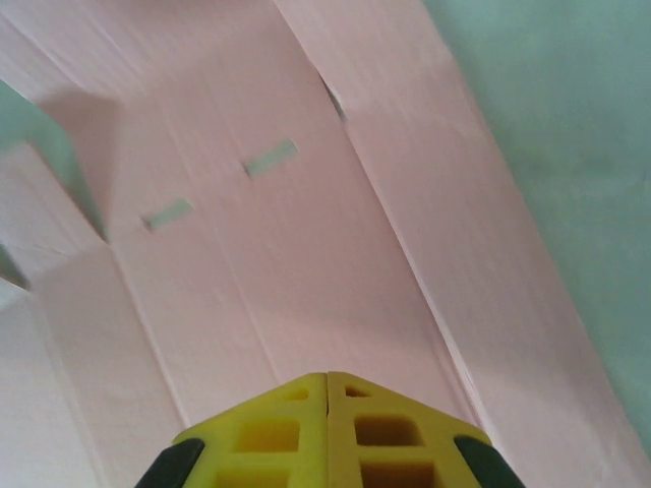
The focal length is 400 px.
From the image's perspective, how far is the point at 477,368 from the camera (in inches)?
4.97

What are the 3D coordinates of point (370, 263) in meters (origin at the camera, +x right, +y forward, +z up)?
(0.017, 0.133, -0.006)

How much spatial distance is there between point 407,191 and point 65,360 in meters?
0.152

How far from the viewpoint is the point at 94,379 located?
0.525 feet

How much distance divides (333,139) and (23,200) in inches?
5.22

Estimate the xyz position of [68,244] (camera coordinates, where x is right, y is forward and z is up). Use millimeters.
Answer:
(-102, 160, 0)

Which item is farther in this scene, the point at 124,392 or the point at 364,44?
the point at 124,392

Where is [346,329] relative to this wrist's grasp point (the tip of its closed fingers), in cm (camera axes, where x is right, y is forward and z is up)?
(0.7, 4.3, 0.6)

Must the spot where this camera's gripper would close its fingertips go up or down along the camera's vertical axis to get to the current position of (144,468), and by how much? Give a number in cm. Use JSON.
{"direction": "down", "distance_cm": 5.3}

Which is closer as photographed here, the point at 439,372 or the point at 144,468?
the point at 439,372

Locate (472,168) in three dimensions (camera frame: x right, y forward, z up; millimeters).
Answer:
(47, 124, 24)

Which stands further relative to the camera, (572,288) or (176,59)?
(176,59)

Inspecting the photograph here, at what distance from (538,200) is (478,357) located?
5.2cm

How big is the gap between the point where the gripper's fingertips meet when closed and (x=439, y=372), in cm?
5.2

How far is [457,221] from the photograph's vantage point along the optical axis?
0.126 m

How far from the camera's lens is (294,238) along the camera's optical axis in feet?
0.454

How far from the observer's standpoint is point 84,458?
16.2cm

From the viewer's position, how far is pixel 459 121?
125 millimetres

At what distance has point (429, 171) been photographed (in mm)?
127

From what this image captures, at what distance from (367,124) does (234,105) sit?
4.8 centimetres

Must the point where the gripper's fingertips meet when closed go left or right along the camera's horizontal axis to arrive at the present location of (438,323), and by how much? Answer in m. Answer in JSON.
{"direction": "right", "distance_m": 0.037}

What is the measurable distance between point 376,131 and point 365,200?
2.3 cm

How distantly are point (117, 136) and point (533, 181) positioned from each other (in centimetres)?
14.9

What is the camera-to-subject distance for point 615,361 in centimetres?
11.7

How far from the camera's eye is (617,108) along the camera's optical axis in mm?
115
